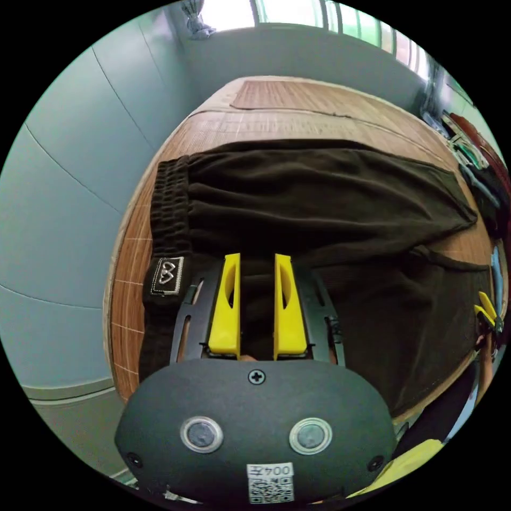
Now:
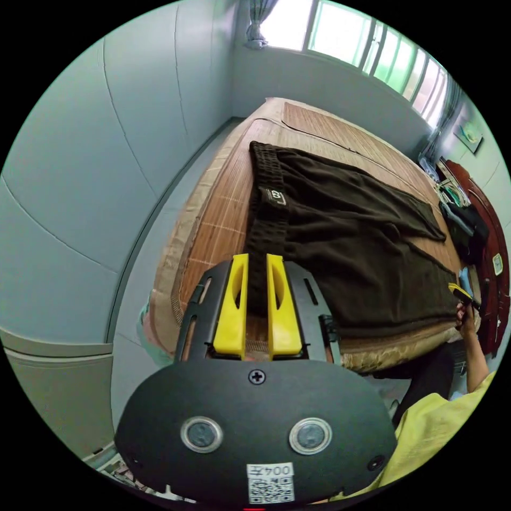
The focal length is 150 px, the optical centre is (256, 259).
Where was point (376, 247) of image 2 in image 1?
[384, 307]
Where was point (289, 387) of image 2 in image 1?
on the gripper
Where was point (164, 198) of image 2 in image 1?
hidden
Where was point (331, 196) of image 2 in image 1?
[290, 224]
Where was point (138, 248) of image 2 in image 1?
hidden
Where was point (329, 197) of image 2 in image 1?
[285, 227]
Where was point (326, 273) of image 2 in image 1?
hidden
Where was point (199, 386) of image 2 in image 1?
on the gripper
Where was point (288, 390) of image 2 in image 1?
on the gripper
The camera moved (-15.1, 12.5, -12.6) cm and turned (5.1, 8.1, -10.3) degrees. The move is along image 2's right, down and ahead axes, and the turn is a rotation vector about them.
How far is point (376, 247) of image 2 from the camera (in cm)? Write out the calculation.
Match in image 1: (384, 307)
Lens distortion: too large to triangulate
Depth ≈ 27.9 cm
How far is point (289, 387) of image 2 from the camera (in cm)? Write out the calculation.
Match in image 1: it moves with the camera, so can't triangulate
Depth ≈ 4.2 cm
